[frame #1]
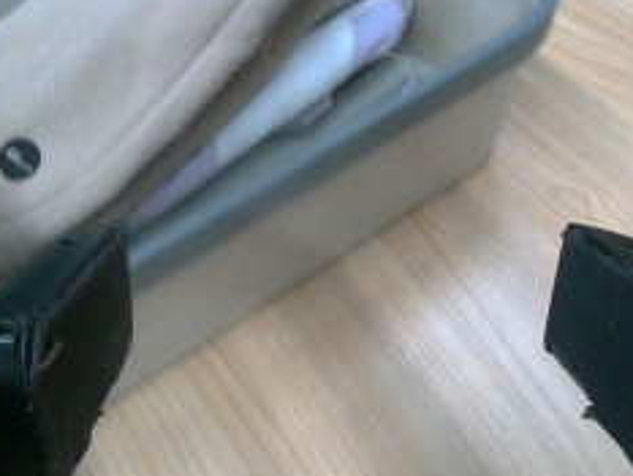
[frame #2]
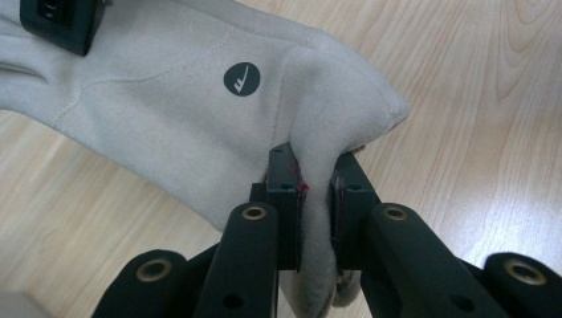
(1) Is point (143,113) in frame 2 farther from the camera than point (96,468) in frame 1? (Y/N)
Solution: N
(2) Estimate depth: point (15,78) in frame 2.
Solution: 4.9 in
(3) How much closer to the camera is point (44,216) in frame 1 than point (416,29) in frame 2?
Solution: 2.3 in
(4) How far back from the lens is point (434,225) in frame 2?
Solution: 7.1 in
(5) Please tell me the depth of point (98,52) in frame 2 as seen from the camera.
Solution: 4.8 in
